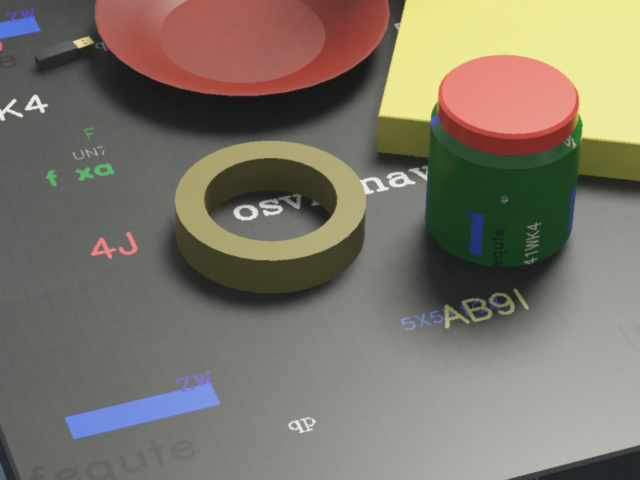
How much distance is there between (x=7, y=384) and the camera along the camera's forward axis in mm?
1240

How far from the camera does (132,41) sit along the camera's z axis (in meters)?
1.463

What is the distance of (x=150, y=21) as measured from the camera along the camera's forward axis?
1491 mm

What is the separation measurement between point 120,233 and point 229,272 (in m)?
0.080

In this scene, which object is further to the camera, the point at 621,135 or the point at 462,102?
the point at 621,135

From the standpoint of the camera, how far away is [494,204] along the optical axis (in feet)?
4.210

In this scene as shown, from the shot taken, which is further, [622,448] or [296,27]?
[296,27]

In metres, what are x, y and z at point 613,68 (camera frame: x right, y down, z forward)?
(0.179, -0.105, 1.423)

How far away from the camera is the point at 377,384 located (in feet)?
4.082

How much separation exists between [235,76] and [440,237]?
204 mm

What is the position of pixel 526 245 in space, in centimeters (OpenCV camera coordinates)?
(11.5, 0.3, 130.4)

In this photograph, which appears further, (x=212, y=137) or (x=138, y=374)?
(x=212, y=137)

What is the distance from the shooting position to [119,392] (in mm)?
1236

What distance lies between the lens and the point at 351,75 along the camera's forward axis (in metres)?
1.461

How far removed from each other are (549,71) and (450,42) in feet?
0.488

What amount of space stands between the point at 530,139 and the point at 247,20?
0.301 meters

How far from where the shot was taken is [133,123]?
1419 millimetres
